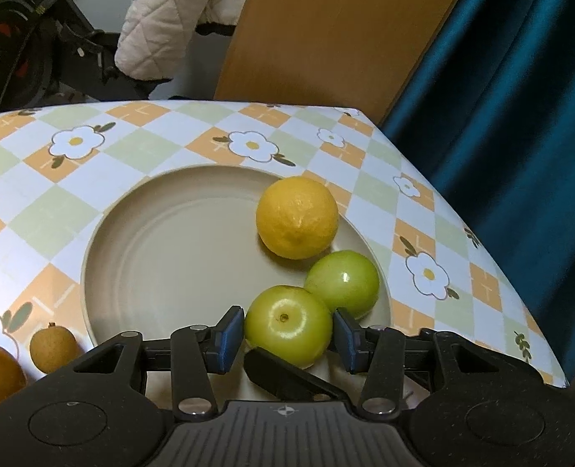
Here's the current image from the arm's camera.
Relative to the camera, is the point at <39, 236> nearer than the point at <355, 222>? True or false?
True.
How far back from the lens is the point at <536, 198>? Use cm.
38.1 cm.
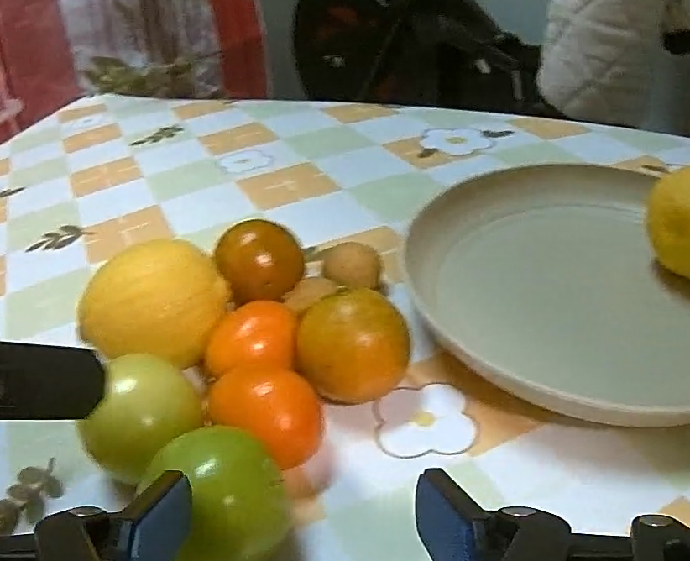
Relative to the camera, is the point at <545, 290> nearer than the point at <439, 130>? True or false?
True.
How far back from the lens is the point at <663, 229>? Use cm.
26.4 cm.
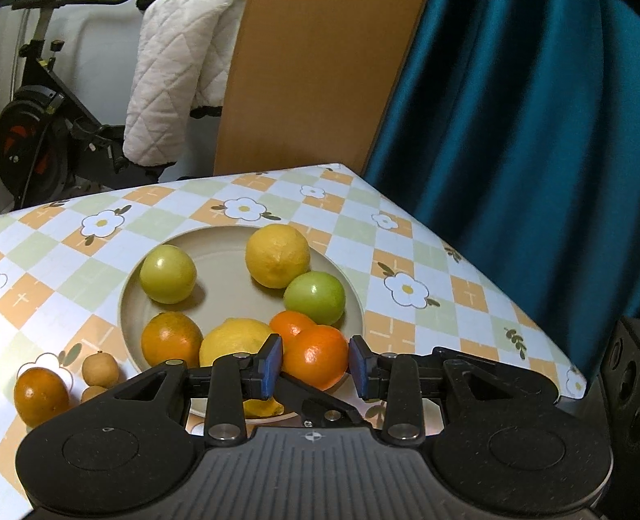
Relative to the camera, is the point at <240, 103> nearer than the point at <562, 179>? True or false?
False.
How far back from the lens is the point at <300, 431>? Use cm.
6.0 cm.
